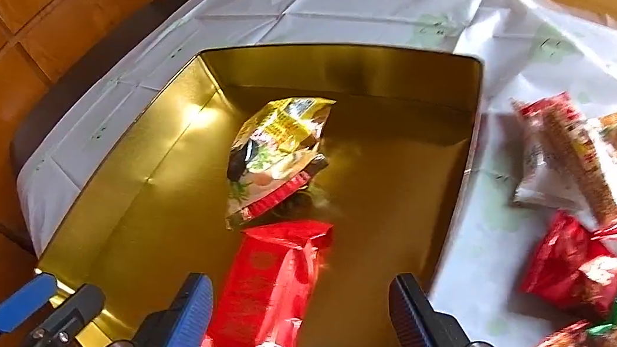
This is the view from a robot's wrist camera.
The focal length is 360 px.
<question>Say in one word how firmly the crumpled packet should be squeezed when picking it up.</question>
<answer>Gently</answer>
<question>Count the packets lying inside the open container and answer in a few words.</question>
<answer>Two packets</answer>
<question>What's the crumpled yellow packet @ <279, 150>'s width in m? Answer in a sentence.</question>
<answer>It measures about 0.064 meters.</answer>
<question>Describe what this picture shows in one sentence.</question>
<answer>A gripper reaches over a gold tin holding a red packet and a crumpled yellow one, with more colourful packets lying beside it on a white cloth.</answer>
